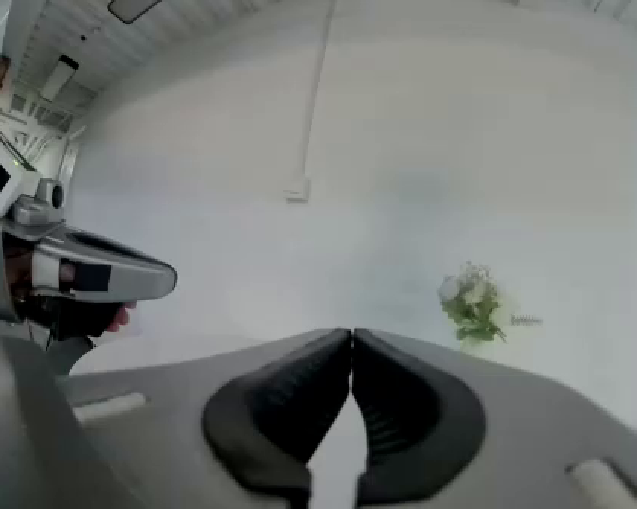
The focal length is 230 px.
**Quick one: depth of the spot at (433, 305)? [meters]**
Close to 0.675 m.

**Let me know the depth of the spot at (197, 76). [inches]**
Approximately 44.5 in.

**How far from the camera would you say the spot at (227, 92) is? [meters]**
I'd estimate 1.016 m.

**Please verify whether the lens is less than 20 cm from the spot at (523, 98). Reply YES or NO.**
NO

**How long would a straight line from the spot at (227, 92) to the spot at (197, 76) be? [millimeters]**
Just about 396 mm.

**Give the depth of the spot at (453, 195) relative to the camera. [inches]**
Close to 25.6 in.

